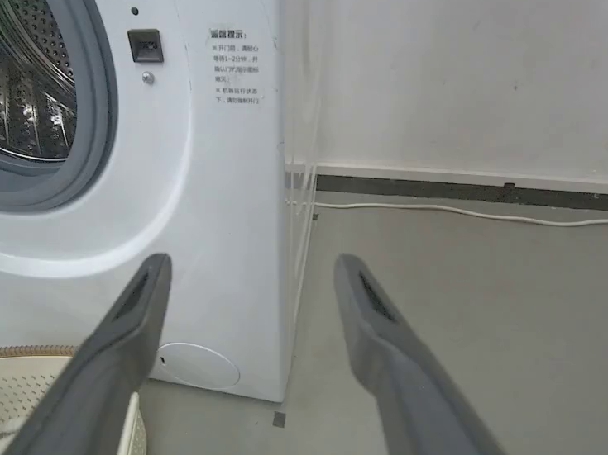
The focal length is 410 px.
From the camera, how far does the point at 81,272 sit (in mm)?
414

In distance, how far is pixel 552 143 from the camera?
2.723 ft

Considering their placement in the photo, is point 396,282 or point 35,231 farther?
point 396,282

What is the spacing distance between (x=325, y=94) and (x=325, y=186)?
210 mm

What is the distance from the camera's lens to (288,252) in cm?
38.4

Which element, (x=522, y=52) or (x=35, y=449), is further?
(x=522, y=52)

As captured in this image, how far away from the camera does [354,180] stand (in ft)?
3.058

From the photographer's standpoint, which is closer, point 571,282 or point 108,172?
point 108,172

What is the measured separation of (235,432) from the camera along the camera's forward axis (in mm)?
539

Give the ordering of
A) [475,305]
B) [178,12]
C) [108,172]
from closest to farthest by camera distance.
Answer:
1. [178,12]
2. [108,172]
3. [475,305]

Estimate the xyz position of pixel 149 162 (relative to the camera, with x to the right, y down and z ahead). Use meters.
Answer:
(-0.131, -0.056, 0.332)

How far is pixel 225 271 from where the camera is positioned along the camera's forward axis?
1.239 ft

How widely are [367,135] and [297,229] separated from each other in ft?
1.530

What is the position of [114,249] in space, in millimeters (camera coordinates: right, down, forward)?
(-199, 23, 402)

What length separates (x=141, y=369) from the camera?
80 mm

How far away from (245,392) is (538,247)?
61.9 centimetres

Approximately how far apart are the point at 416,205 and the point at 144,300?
2.863 ft

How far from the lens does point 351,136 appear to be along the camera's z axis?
87.6 cm

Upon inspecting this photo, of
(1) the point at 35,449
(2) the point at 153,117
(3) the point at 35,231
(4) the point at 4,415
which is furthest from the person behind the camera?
(4) the point at 4,415

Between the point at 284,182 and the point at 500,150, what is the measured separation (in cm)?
67.5

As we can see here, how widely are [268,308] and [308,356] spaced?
26.2cm

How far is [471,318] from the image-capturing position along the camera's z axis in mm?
702

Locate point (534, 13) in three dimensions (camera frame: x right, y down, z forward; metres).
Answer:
(0.364, -0.342, 0.704)
